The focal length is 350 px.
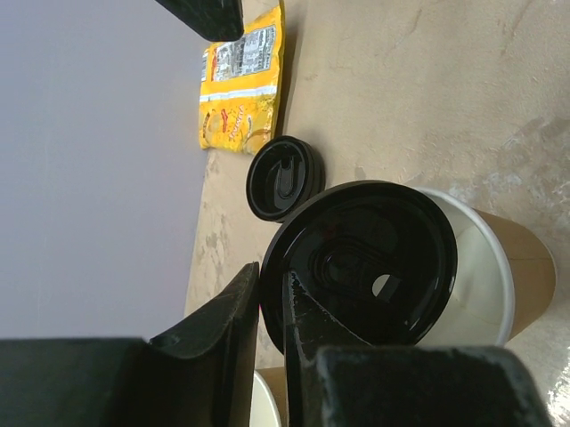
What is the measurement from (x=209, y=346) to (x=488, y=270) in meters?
0.197

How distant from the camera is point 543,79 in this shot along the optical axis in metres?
0.196

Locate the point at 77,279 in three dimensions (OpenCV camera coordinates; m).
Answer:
(-0.348, 0.103, 0.560)

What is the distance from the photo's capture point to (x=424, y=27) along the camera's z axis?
26.2cm

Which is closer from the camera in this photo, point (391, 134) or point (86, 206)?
point (391, 134)

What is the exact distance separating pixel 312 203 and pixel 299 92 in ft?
0.945

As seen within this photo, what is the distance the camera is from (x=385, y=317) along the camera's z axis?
168mm

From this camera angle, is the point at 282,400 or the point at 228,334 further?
the point at 282,400

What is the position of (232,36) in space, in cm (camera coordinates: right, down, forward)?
(-1.8, -5.6, 10.8)

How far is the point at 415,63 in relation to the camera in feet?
0.876

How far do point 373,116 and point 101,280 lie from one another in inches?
20.40

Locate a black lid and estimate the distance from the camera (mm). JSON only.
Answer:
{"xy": [365, 267], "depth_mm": 162}

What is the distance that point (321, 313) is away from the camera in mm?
94

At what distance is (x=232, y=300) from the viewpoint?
0.103m

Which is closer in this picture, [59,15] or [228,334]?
[228,334]

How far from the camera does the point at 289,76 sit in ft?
1.345

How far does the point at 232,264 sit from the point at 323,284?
0.368 metres

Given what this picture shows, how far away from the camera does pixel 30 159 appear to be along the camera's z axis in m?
0.482
